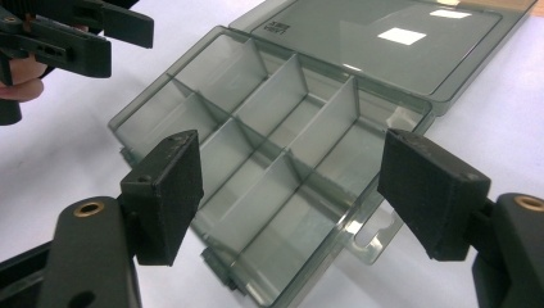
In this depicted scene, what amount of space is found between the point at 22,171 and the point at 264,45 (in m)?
0.303

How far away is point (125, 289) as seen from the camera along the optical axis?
48mm

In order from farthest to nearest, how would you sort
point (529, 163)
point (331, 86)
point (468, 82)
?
1. point (331, 86)
2. point (468, 82)
3. point (529, 163)

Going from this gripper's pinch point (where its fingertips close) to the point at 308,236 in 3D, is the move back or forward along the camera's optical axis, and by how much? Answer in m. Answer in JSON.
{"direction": "forward", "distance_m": 0.057}

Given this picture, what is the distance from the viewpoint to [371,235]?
0.126 m

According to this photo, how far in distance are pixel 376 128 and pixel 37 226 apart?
30.3cm

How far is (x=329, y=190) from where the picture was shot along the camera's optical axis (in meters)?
0.160

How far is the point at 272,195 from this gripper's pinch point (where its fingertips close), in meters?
0.059

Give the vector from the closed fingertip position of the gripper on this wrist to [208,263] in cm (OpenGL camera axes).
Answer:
(-4.2, -4.9, -3.5)

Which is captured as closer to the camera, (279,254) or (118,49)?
(279,254)

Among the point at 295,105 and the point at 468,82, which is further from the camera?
the point at 295,105

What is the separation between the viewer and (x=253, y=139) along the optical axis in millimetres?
192

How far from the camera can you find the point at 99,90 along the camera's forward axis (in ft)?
1.130

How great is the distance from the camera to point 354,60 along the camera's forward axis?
23.0cm

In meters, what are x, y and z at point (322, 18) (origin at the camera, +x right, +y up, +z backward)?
(0.051, 0.134, -0.272)

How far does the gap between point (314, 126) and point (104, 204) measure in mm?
121

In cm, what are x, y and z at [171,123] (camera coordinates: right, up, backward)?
(-7.4, 2.3, -20.8)

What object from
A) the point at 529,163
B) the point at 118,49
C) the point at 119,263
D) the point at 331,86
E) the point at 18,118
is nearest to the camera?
the point at 119,263

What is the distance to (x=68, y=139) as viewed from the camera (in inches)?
12.20

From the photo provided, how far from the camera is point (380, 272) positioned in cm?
14.8

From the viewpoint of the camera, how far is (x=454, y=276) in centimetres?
13.7

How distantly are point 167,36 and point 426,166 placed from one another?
36.7 centimetres

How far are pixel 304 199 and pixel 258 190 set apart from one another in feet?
0.132

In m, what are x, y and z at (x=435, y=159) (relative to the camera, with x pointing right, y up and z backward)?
(0.046, -0.001, -0.077)

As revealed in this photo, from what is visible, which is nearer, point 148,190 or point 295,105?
point 148,190

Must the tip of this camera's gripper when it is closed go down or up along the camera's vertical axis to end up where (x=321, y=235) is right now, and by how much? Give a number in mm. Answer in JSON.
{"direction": "down", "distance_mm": 40}

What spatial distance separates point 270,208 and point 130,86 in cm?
25.0
